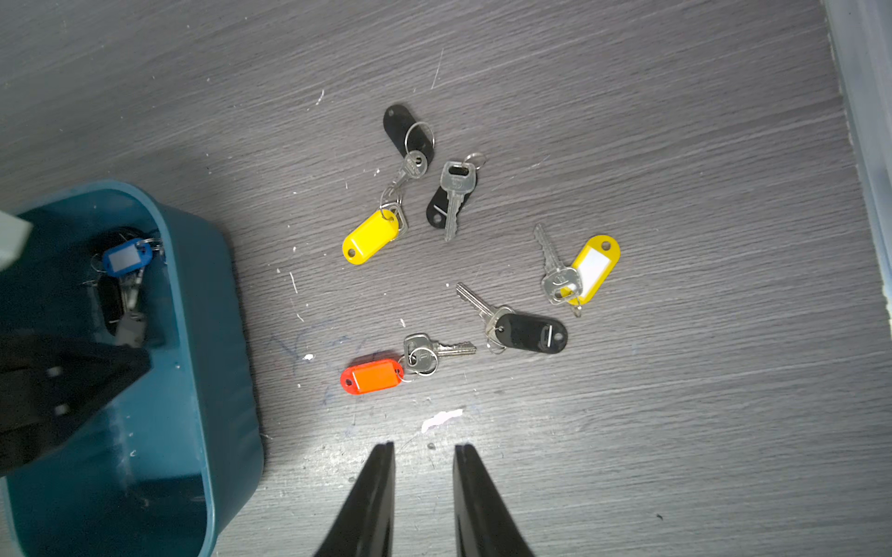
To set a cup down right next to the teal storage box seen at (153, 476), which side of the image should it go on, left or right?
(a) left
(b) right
a
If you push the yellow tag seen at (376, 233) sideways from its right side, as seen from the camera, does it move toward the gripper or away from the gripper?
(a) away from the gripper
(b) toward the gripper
a
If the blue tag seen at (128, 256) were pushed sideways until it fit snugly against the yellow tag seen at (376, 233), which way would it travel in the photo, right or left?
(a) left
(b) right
b
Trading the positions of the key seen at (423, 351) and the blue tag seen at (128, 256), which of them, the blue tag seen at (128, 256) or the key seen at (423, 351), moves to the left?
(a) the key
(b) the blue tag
a
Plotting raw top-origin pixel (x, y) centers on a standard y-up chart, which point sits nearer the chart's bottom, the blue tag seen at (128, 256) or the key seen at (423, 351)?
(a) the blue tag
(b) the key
a
